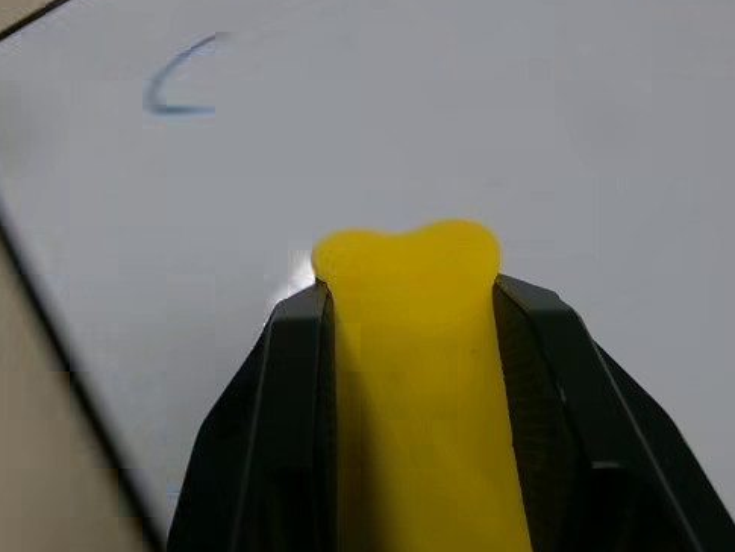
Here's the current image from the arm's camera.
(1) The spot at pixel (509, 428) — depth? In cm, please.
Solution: 8.8 centimetres
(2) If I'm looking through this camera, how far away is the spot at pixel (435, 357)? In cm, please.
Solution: 9.4 centimetres
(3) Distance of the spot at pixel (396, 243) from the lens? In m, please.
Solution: 0.103 metres
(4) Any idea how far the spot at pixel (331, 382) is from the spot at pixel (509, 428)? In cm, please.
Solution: 2.8 centimetres
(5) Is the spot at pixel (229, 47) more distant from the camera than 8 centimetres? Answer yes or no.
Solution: yes
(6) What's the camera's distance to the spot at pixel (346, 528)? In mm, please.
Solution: 86 millimetres
